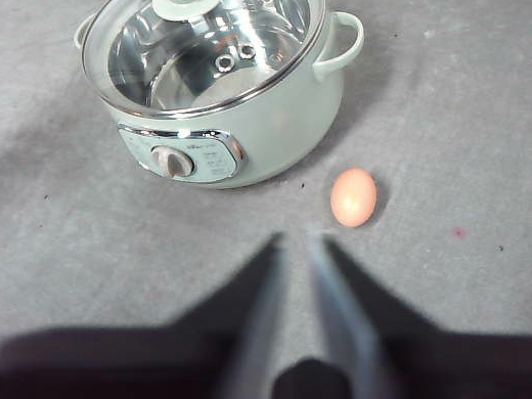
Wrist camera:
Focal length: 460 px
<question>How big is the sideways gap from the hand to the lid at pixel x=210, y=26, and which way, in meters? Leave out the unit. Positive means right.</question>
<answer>-0.107</answer>
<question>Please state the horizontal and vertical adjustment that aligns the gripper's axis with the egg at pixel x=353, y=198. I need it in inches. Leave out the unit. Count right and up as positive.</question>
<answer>1.7, -4.7</answer>
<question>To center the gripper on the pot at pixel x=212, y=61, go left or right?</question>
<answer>left</answer>
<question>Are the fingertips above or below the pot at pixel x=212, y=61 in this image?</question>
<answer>below</answer>
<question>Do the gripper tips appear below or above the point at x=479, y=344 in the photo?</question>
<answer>above</answer>
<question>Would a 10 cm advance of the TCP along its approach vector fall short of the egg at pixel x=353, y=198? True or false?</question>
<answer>true</answer>
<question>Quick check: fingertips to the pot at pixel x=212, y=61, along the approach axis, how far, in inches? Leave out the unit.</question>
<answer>17.1</answer>
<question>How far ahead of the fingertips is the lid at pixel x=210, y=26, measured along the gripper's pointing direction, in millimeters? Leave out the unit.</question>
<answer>426</answer>
